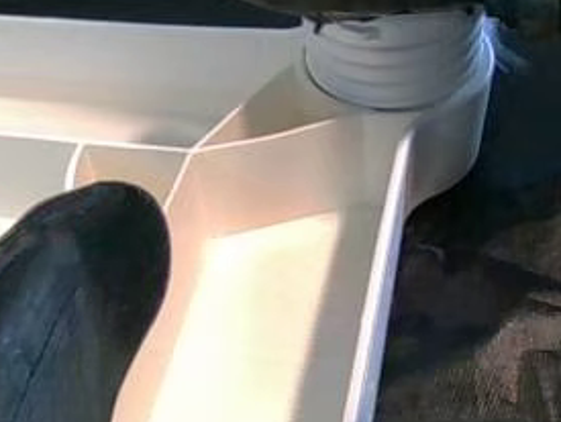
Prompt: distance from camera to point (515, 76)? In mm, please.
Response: 265 mm from the camera.

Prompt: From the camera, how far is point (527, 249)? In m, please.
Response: Estimated at 0.214 m.

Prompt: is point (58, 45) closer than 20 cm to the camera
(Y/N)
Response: N

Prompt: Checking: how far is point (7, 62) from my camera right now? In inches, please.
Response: 10.4 in.

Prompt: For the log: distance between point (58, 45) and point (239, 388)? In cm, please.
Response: They're about 12.6 cm apart.

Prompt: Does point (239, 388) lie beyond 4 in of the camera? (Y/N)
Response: Y

